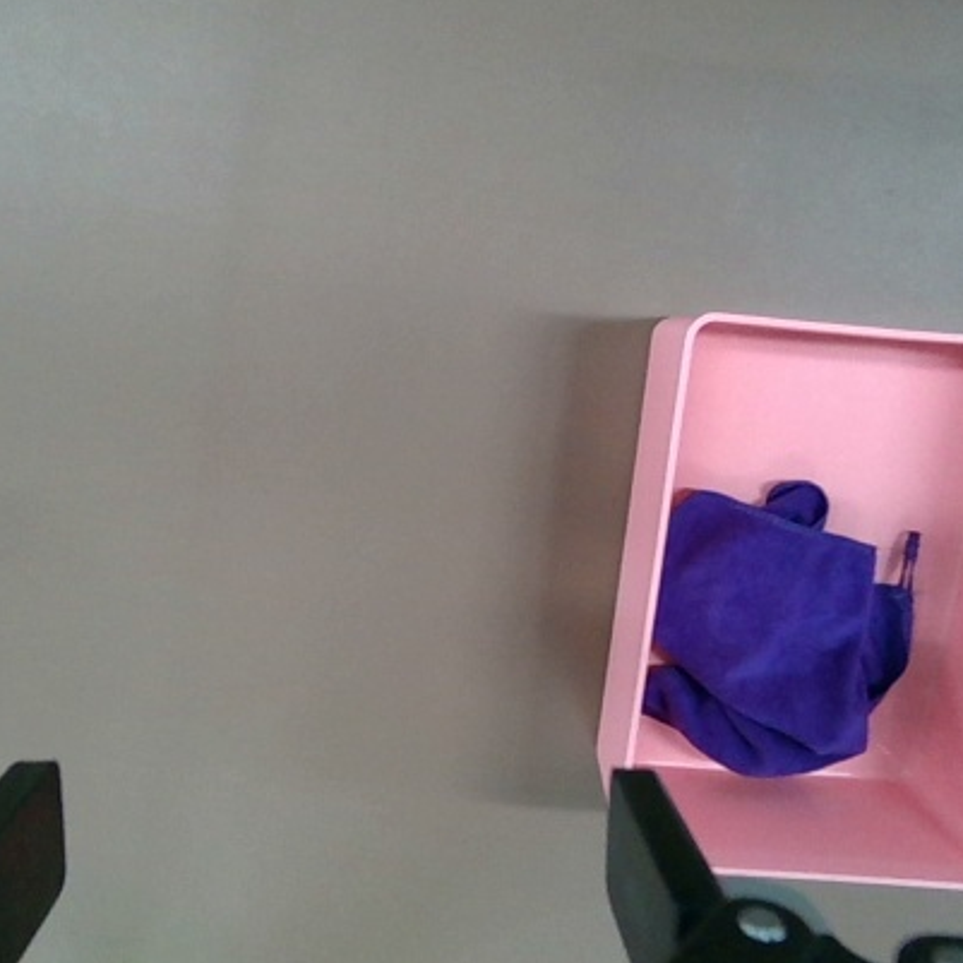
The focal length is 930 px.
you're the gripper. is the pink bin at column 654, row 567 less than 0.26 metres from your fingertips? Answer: No.
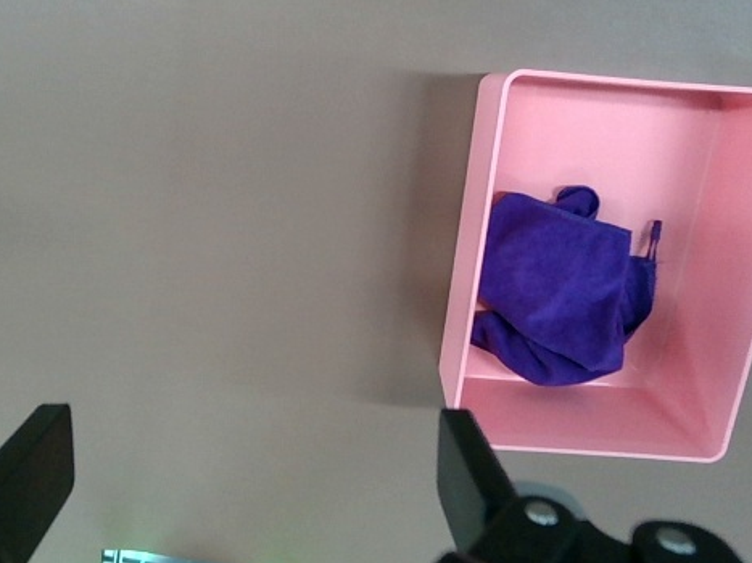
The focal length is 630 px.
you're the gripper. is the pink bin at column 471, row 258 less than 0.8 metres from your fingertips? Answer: Yes.
